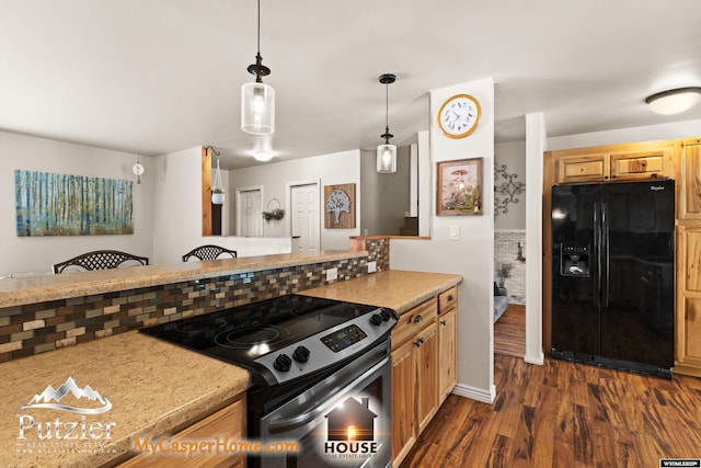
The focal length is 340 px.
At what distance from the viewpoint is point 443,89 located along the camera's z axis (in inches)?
105

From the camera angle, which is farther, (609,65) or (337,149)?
(337,149)

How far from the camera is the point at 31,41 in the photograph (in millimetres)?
2072

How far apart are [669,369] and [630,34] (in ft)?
8.88

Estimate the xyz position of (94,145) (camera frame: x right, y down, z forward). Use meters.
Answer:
(-3.57, -1.24, 4.74)

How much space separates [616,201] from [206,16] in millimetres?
3424

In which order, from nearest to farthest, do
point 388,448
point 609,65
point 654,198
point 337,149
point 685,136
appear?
point 388,448 < point 609,65 < point 654,198 < point 685,136 < point 337,149

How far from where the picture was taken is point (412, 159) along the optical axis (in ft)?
16.5

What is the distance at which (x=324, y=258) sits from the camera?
1.98 metres

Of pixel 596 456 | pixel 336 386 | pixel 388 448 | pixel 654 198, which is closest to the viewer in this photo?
pixel 336 386

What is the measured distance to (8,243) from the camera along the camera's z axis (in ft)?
13.8

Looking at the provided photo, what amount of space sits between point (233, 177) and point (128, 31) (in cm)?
504

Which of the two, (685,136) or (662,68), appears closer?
(662,68)

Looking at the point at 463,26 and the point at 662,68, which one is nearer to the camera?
the point at 463,26

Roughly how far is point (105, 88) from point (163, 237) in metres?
3.13

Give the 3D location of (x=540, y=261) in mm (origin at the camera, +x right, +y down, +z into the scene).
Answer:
(1809, 261, 3236)

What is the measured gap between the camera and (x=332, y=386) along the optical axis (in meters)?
1.13

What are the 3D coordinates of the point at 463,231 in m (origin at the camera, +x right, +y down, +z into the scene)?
(0.85, -0.02, 2.56)

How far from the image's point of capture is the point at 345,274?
2320 mm

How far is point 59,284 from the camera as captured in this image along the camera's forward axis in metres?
1.06

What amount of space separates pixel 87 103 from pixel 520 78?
147 inches

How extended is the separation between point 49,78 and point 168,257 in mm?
3306

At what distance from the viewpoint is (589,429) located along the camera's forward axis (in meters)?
2.13
